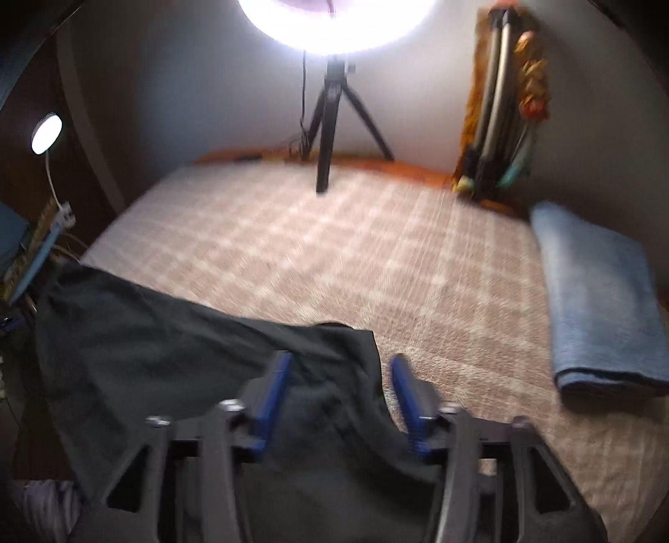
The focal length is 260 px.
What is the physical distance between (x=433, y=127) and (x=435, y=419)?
0.395 m

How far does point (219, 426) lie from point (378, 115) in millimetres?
430

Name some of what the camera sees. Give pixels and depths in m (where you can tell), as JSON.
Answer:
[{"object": "bed", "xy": [335, 251], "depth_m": 0.258}, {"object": "dark pants", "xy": [167, 347], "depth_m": 0.187}, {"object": "tripod", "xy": [329, 127], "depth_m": 0.288}, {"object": "blue towel", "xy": [602, 301]}]

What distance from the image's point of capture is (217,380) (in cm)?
16.8

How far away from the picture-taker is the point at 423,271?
239 millimetres

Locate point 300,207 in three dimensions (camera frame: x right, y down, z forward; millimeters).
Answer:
(-44, -96, 306)

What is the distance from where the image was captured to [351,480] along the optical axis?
0.403 ft

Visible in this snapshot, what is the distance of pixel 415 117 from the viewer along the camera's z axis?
0.320 metres

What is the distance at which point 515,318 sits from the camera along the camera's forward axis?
20.2 cm

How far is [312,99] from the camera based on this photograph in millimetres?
349

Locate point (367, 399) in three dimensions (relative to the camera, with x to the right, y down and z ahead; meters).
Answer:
(0.020, 0.072, 0.151)

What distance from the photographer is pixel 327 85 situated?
0.868 feet

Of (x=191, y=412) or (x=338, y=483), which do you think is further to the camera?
(x=191, y=412)

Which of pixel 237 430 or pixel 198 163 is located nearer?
pixel 237 430

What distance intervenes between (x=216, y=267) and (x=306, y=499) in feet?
0.755

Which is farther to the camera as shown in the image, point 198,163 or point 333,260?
point 198,163

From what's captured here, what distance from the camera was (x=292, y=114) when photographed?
38.5 centimetres

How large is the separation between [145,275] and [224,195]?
16.5cm
